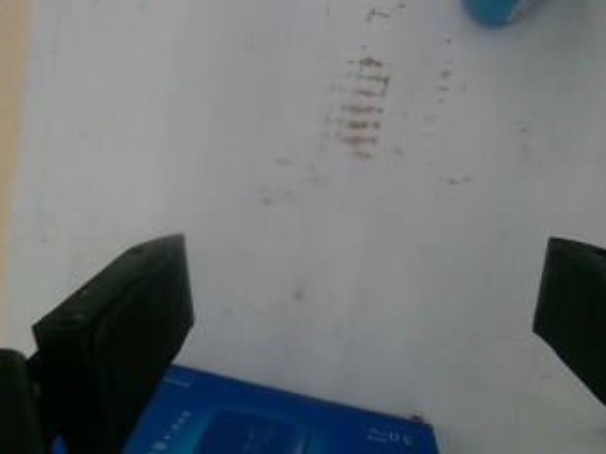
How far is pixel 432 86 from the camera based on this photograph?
0.28m

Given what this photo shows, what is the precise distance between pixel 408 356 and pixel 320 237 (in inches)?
4.30

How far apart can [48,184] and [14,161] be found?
3.4 centimetres

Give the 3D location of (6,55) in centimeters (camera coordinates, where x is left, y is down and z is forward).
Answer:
(23.3, -13.5, 33.2)

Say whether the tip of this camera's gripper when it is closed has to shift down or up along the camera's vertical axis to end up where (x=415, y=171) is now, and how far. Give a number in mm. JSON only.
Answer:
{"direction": "up", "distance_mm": 47}

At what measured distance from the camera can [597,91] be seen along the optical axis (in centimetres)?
26.8

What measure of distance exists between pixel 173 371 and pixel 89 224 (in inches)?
5.24

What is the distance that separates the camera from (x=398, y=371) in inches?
11.90

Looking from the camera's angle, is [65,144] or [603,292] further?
[65,144]

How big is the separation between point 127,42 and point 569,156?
33.1cm

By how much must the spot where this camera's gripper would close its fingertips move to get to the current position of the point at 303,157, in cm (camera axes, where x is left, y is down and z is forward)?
(1.4, -5.8, 18.7)

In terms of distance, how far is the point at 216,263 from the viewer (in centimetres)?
31.7

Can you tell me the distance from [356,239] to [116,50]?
0.23 meters

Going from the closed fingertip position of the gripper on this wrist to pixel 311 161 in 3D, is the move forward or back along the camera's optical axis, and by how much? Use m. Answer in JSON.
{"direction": "forward", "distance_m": 0.187}

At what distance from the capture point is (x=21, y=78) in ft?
1.09

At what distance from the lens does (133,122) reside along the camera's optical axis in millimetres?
318

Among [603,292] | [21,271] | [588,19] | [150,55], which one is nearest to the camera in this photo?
[603,292]

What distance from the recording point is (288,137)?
301mm

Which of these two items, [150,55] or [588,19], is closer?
[588,19]

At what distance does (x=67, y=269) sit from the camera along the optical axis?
338mm

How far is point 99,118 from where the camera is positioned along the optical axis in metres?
0.32

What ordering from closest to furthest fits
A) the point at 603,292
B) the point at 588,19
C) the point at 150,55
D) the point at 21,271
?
the point at 603,292 → the point at 588,19 → the point at 150,55 → the point at 21,271

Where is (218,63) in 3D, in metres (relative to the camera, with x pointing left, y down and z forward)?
(0.062, -0.121, 0.305)

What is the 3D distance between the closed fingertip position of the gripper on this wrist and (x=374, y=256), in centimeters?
19.0

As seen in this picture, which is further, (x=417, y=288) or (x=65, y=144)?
(x=65, y=144)

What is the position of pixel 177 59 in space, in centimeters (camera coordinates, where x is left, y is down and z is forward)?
(9.3, -12.5, 31.0)

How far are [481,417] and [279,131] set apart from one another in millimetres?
258
